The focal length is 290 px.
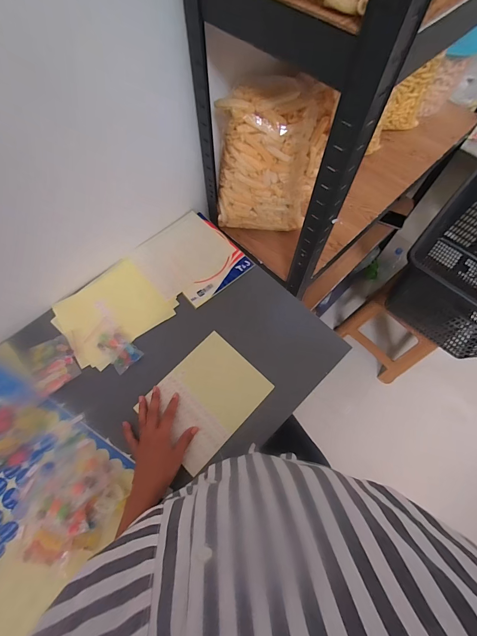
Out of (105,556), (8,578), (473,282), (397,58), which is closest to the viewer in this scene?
(105,556)

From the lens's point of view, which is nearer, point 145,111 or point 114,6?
point 114,6

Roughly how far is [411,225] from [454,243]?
0.26 meters

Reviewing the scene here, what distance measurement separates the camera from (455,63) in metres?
0.75

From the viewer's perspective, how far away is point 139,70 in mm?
504

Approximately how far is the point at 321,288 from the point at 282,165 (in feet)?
2.17

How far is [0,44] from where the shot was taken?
1.087 ft

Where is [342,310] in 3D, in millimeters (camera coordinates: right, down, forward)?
(531, -36, 1497)

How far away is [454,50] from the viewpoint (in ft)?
2.38

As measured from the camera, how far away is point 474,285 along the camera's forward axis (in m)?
1.08

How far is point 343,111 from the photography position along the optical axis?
1.051ft

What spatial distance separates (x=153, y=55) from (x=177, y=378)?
0.57 meters

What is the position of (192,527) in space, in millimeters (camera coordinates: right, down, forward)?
(-37, 169, 236)

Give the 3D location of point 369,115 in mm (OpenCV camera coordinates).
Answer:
(142, -219, 317)

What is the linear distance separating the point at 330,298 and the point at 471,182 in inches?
24.22

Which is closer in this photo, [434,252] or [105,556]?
[105,556]

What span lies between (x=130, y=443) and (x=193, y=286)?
31.6 cm

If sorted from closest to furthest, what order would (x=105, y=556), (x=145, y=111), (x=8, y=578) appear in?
(x=105, y=556)
(x=8, y=578)
(x=145, y=111)

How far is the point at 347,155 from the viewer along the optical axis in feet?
1.17

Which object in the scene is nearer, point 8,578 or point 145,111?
point 8,578

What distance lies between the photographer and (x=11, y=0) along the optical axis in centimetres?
33.0

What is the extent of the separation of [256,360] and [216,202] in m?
0.36

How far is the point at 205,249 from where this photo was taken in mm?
655
